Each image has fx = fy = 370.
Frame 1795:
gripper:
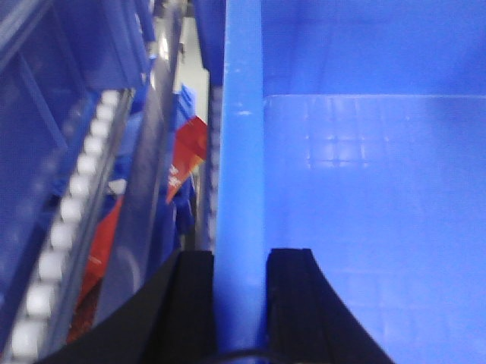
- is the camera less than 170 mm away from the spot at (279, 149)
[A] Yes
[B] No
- B
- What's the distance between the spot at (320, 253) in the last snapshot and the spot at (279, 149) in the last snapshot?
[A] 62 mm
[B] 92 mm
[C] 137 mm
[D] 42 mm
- B
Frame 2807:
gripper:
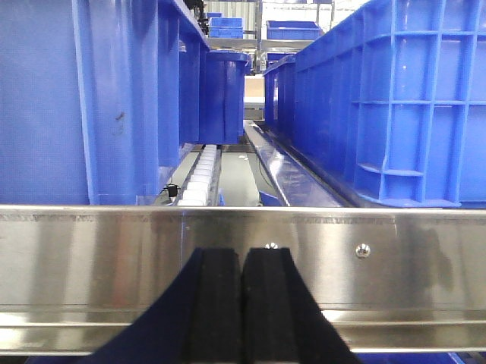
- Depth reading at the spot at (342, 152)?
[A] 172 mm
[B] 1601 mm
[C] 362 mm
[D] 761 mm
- C
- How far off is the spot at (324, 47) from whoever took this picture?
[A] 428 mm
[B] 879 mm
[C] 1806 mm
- A
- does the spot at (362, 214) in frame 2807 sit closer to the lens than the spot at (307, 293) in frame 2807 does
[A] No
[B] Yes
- A
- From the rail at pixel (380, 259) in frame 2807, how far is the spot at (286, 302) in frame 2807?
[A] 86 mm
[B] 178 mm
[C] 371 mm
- B
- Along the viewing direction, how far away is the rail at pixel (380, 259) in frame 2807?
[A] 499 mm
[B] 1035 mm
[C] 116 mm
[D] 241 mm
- D
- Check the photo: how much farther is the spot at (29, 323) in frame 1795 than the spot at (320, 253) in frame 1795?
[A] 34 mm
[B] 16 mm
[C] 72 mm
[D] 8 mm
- C
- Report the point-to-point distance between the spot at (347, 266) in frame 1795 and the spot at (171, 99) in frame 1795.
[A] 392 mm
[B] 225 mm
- A
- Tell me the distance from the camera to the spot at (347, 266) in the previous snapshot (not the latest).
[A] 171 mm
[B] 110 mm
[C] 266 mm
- C
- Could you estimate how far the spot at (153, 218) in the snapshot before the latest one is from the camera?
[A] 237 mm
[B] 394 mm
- B
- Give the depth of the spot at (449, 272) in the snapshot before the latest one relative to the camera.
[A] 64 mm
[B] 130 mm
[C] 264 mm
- C
